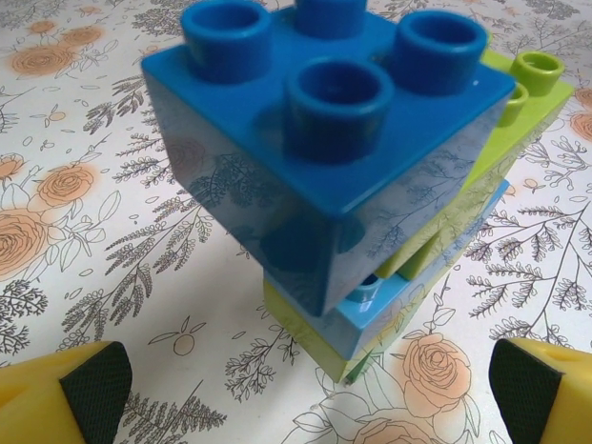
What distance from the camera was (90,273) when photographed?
16.4 cm

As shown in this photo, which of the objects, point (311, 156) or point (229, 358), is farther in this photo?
point (229, 358)

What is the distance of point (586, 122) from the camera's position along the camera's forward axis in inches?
9.95

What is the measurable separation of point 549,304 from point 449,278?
45mm

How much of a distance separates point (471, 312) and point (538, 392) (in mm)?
88

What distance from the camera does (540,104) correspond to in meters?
0.07

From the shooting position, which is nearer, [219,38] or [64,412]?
[219,38]

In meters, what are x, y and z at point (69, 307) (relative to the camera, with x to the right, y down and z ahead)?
(-0.094, 0.035, 0.154)

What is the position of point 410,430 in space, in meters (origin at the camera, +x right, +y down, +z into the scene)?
(0.040, 0.074, 0.130)

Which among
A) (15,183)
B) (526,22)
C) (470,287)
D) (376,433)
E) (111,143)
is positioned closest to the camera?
(376,433)

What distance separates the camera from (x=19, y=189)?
194 millimetres

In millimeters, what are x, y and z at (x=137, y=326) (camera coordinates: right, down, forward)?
(-64, 42, 150)

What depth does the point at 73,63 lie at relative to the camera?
27.3 centimetres

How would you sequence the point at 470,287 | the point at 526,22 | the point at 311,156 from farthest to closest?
the point at 526,22
the point at 470,287
the point at 311,156

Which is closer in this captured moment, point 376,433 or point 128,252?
point 376,433

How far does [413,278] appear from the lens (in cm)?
7.9

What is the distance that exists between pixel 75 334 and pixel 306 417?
0.314ft

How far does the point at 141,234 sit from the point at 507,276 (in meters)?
0.17

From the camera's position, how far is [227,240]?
178mm

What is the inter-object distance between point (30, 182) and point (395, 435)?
211mm

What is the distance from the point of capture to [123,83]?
26.0cm

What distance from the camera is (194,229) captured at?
0.18 m

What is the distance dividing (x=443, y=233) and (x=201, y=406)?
107 millimetres
